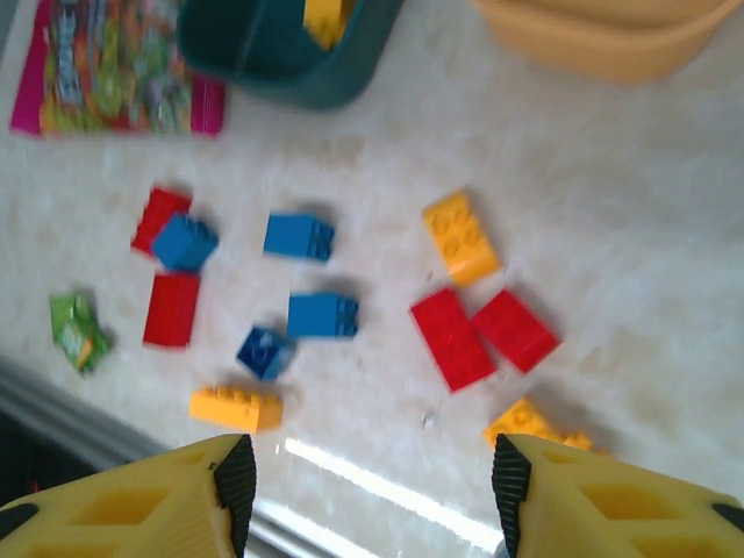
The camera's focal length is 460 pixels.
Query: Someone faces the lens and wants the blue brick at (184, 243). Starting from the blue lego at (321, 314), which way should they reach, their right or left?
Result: right
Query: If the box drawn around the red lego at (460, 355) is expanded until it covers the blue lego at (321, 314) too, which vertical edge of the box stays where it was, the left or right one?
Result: right
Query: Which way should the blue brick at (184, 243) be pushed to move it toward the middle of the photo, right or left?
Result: right
